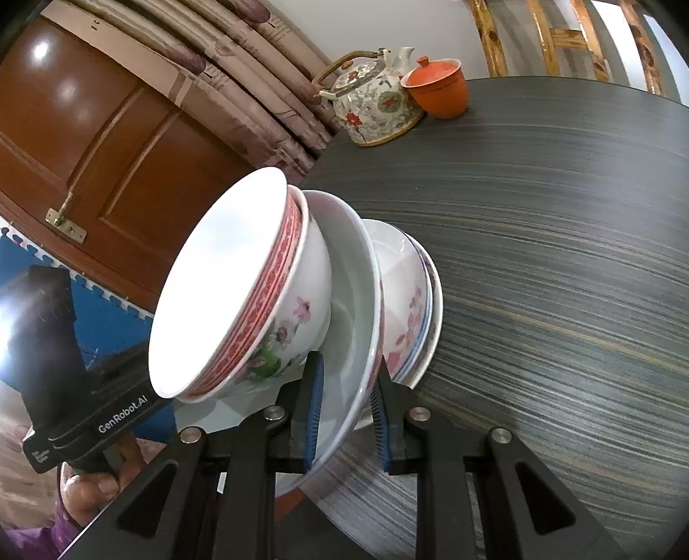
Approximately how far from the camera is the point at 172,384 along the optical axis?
0.098 metres

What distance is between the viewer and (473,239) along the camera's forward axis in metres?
0.214

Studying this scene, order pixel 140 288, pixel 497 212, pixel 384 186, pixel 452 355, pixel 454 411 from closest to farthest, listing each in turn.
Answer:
pixel 454 411
pixel 452 355
pixel 497 212
pixel 384 186
pixel 140 288

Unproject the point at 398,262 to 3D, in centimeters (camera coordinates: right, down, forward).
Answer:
(4.1, -1.4, 20.4)

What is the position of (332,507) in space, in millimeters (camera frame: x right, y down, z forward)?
(-9, 185, 167)

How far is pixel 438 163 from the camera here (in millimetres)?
281

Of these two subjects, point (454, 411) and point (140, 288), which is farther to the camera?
point (140, 288)

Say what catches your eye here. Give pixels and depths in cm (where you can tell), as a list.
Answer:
- orange lidded cup [438,88]: 25.9 cm
- white plate [360,300]
- wooden chair [553,33]
- brown door [86,122]
- dark table [567,255]: 15.5 cm
- floral teapot [375,100]: 31.0 cm

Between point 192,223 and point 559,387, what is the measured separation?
3.162 ft

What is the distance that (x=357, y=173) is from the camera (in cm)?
36.5

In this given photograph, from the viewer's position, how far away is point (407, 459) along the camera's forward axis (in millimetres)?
62

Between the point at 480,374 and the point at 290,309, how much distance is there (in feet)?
0.465

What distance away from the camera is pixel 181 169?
71.8 cm

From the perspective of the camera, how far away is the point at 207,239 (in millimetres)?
143

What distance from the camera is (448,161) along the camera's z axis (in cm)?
27.3

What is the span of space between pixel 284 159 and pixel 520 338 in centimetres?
77.4

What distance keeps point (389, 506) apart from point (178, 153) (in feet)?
3.177

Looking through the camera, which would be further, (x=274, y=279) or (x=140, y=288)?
(x=140, y=288)
